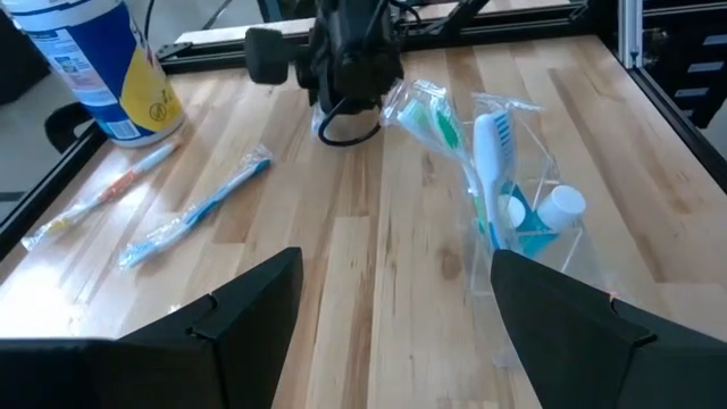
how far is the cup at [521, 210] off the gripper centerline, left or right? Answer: right: 9.0 cm
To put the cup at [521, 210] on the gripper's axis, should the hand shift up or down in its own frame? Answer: down
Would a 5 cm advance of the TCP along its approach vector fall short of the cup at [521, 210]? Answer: yes
